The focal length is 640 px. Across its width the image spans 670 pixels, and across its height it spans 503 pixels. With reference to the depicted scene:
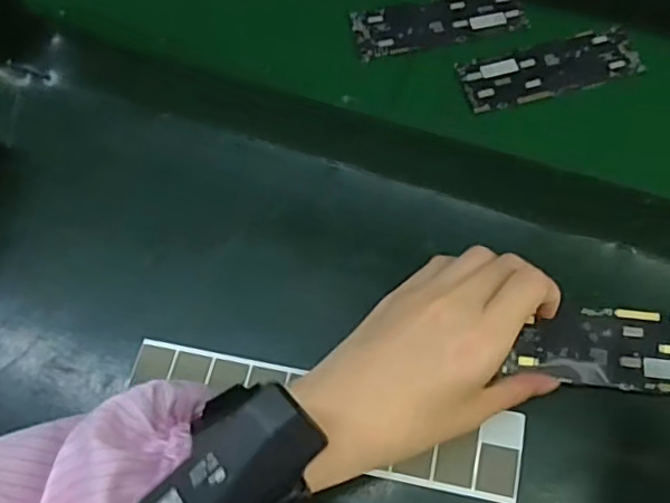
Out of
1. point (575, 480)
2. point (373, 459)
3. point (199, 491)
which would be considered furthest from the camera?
point (575, 480)

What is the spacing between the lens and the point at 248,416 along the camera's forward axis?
240mm

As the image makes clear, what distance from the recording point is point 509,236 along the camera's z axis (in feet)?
1.210

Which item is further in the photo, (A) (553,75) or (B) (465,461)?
(A) (553,75)

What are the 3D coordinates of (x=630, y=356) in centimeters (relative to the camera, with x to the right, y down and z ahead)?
(16.2, 5.7, 34.2)

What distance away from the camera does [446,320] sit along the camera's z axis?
0.292 m

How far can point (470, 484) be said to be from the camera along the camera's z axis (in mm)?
331

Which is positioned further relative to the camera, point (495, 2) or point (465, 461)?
point (495, 2)

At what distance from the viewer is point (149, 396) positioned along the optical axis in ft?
0.972

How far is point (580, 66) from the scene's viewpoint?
425 millimetres

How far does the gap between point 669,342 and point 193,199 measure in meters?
0.292

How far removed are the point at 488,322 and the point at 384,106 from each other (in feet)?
0.637

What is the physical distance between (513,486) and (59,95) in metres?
0.377

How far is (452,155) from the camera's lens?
0.410 meters

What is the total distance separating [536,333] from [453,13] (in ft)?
0.789

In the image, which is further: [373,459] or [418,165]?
[418,165]

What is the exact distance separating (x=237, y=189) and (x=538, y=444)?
0.231 m

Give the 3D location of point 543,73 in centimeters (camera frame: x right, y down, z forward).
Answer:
(14.2, -12.2, 42.5)

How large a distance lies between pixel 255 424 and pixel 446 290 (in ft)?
0.377

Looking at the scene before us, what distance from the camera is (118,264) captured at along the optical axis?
399mm

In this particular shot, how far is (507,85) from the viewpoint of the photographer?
1.389 feet

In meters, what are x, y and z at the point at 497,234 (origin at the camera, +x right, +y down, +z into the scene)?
(0.096, -0.010, 0.372)

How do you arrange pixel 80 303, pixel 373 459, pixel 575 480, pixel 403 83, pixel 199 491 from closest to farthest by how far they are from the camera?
pixel 199 491, pixel 373 459, pixel 575 480, pixel 80 303, pixel 403 83
